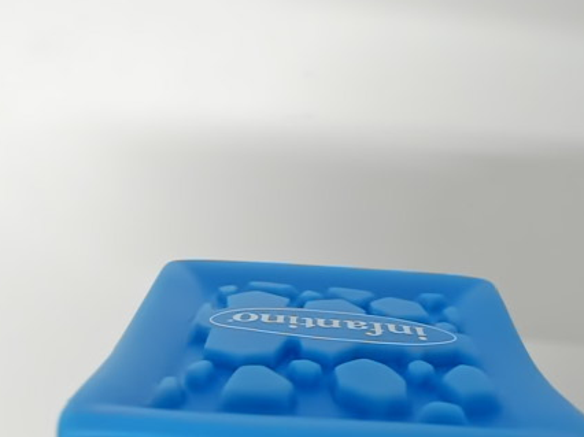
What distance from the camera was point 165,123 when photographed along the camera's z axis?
202 mm

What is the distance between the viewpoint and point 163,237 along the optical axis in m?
0.210

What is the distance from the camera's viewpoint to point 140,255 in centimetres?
21.2

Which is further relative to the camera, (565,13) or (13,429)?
(13,429)

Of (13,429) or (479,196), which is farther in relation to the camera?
(13,429)

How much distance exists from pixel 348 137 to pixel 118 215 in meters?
0.072

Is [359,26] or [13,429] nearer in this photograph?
[359,26]

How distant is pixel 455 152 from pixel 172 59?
0.084m

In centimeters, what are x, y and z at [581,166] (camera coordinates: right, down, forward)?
(8.4, -1.5, 19.9)

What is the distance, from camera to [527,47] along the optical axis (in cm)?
19.2

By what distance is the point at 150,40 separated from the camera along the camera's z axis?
0.198 meters

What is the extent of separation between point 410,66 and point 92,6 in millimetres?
88

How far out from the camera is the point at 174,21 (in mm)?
196

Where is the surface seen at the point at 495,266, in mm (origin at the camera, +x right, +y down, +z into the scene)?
(62, 14, 207)

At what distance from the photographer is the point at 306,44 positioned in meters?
0.195

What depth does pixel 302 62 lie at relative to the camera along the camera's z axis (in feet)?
0.645

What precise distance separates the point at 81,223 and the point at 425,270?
104 mm

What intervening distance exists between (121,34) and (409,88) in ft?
0.265

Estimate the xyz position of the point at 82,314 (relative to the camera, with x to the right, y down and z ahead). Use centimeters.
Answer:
(-6.4, 3.0, 21.7)

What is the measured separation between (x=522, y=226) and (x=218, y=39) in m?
0.103

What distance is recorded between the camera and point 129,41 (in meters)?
0.198
